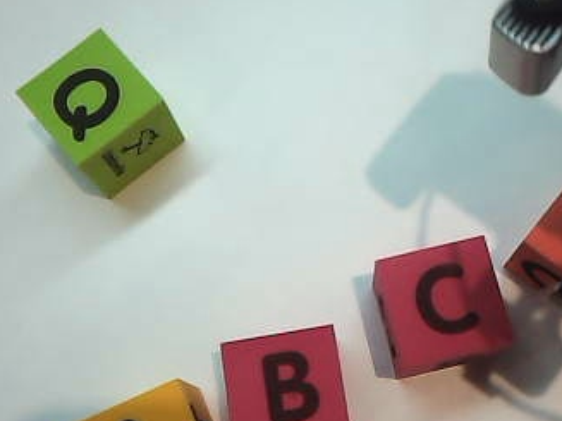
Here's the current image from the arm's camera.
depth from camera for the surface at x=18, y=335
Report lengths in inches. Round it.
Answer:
16 inches
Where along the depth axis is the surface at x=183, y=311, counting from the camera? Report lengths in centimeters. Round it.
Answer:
40 centimeters
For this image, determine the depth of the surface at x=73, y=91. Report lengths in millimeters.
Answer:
385 millimeters
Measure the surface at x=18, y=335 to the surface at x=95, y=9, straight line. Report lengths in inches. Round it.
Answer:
7 inches
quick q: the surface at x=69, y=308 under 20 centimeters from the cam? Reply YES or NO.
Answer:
NO
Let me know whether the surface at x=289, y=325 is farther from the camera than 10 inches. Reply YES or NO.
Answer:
YES
